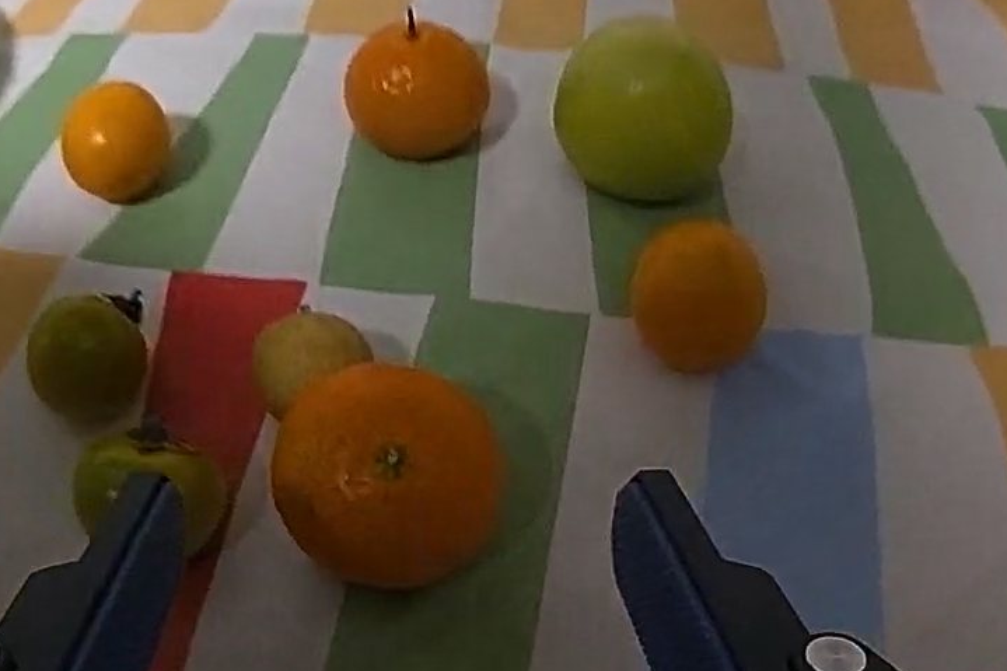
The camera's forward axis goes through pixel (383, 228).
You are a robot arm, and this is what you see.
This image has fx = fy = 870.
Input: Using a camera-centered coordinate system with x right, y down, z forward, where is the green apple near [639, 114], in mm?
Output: (60, -35, 209)
